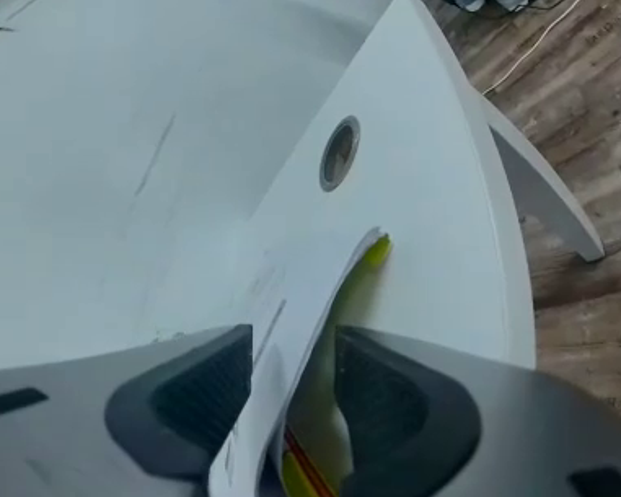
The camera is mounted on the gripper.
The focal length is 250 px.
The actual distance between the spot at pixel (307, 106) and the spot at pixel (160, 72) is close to 22.1 inches.
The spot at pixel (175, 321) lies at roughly 20.8 inches from the camera.
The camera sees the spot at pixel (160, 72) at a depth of 24.3 inches.
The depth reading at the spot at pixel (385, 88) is 5.5 inches.
